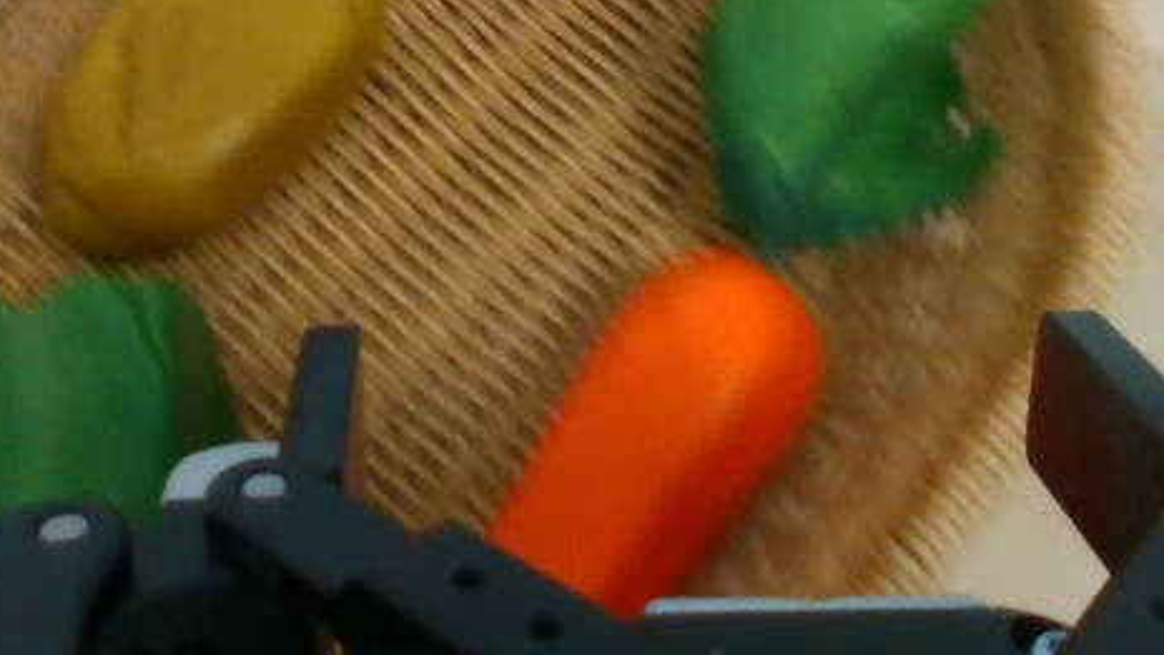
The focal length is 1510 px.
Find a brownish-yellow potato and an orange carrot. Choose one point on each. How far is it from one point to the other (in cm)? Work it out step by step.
Brownish-yellow potato: at (206, 74), depth: about 31.2 cm
Orange carrot: at (668, 420), depth: about 29.4 cm
Gap across the image: about 11.5 cm
Depth gap = 31.2 - 29.4 = 1.8 cm
Straight-line distance = sqrt(gap across the image^2 + depth gap^2) = sqrt(11.5^2 + 1.8^2) = 11.6 cm
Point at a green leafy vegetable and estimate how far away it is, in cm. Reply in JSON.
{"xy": [871, 58], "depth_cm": 30.3}
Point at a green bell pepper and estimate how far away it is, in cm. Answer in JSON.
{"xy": [43, 420], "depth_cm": 28.0}
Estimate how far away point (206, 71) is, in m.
0.312
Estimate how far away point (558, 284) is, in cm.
34.7
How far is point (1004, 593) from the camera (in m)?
0.320
